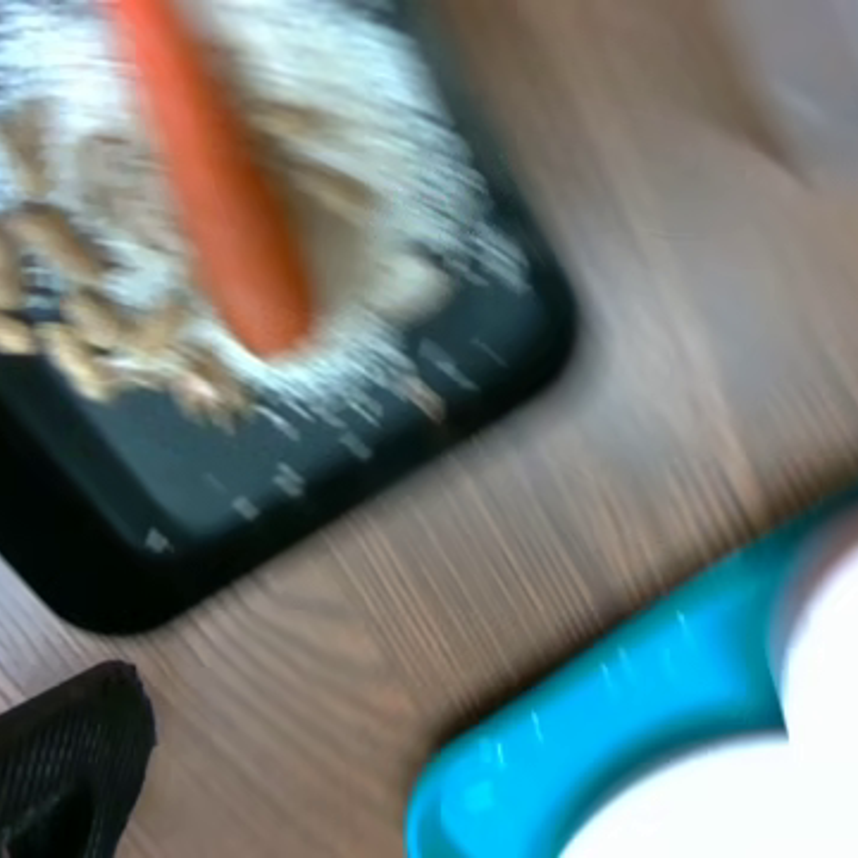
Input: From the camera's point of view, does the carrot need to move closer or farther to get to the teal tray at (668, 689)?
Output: farther
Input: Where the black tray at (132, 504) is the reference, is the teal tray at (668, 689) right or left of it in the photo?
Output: right
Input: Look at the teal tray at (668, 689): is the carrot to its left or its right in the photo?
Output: left
